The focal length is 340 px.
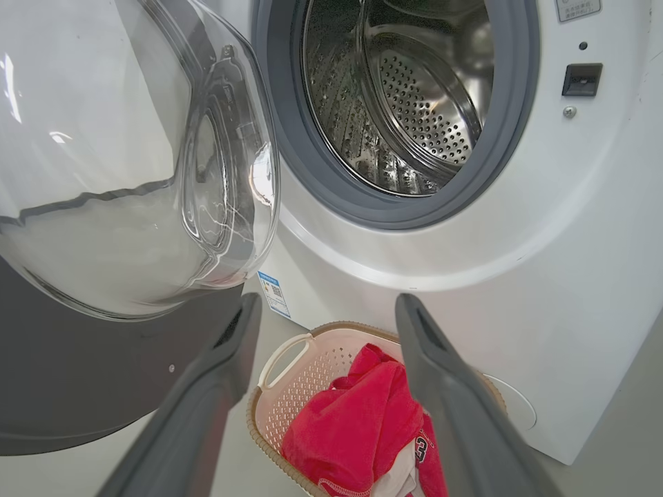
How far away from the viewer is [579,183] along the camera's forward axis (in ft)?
0.924

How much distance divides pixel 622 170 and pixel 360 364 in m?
0.395

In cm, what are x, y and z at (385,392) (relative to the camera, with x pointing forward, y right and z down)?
(42.6, 7.0, 18.6)

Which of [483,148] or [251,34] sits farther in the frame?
[251,34]

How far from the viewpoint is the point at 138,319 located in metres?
0.274

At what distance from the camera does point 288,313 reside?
0.733 m

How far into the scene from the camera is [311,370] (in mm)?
537

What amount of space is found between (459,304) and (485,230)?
0.096 meters

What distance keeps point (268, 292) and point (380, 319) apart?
1.011 feet

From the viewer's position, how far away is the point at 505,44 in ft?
0.898

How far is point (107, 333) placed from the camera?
0.806ft

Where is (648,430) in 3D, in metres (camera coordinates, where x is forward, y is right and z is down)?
(0.467, 0.459, 0.262)

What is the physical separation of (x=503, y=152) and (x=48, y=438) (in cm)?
41.6

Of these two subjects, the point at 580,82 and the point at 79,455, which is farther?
the point at 79,455

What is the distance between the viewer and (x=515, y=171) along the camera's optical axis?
0.318 meters

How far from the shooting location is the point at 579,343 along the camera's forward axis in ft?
1.091

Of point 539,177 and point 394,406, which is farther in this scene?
point 394,406

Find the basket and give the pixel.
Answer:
(290, 358)
